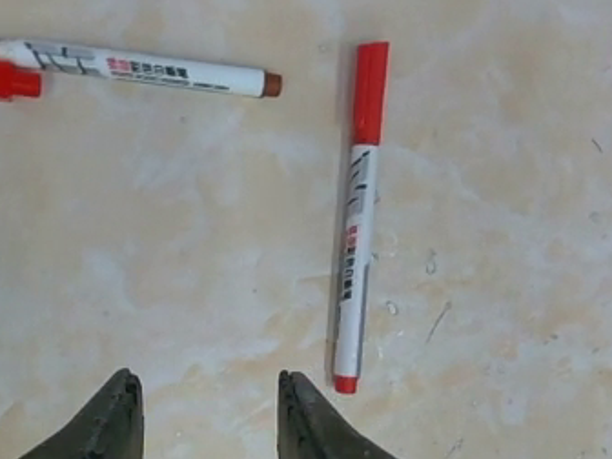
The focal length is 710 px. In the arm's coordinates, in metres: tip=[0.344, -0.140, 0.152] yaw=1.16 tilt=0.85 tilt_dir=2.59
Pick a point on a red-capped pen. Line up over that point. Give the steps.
Red-capped pen: at (370, 53)
Where the gripper would land: (160, 337)
Gap right in the picture ~ 0.081 m
Gap up in the picture ~ 0.110 m
Picture right, in the arm's axes = (cos(yaw), sin(yaw)) = (cos(1.16), sin(1.16)) = (0.399, 0.917)
Picture up, in the arm's axes = (-sin(yaw), cos(yaw)) = (-0.917, 0.399)
Move = gap right * picture right + gap up * picture up = 0.081 * (0.399, 0.917) + 0.110 * (-0.917, 0.399) = (-0.069, 0.118) m
Goal = tip + move = (0.344, -0.140) + (-0.069, 0.118) = (0.275, -0.022) m
Distance to move = sqrt((-0.069)**2 + 0.118**2) = 0.137 m
Lined up to begin with (within 0.02 m)? 0.137 >= 0.02, so no
